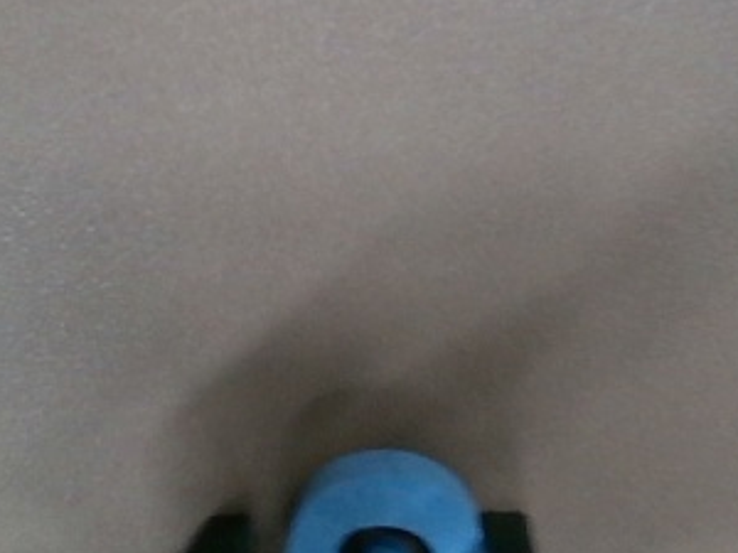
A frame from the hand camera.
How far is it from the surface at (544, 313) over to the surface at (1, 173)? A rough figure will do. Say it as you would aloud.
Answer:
three inches
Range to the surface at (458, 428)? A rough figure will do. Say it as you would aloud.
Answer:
six inches
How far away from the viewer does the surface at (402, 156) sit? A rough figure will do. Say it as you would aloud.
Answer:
six inches
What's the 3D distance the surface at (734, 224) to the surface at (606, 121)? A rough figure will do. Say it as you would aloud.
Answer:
one inch
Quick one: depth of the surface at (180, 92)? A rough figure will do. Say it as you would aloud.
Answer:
six inches
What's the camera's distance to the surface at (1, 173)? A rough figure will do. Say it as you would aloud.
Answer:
six inches
